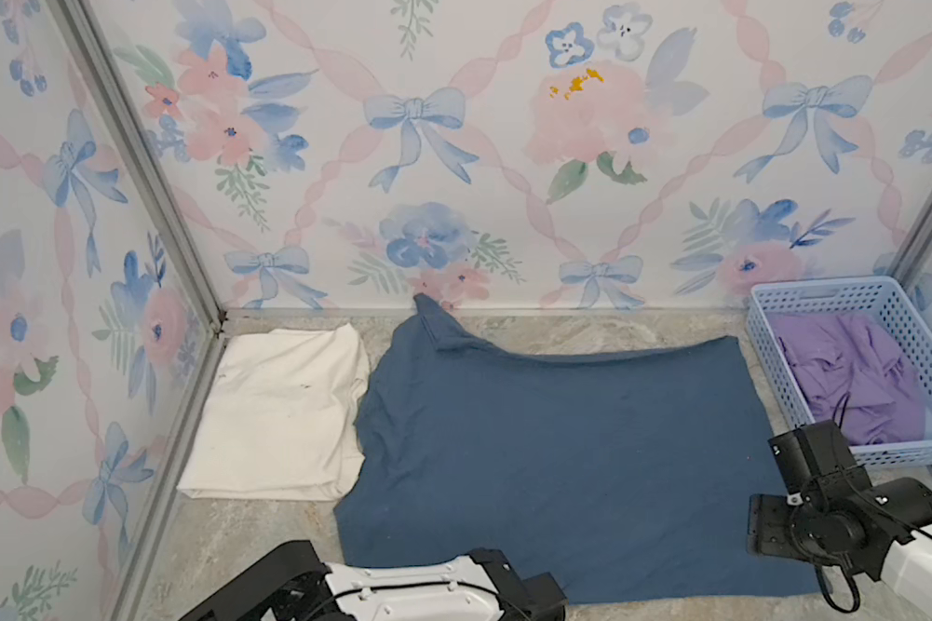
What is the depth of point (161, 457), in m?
1.104
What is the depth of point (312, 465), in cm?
101.0
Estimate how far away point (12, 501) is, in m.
0.751
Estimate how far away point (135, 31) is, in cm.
88.6
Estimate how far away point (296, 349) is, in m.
1.155
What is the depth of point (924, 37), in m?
0.900
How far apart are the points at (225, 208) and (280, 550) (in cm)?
78.3
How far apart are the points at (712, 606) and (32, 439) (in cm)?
84.4
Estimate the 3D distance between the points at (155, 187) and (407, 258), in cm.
39.1
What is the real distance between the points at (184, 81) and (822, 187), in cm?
93.6
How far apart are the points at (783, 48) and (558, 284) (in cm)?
49.4
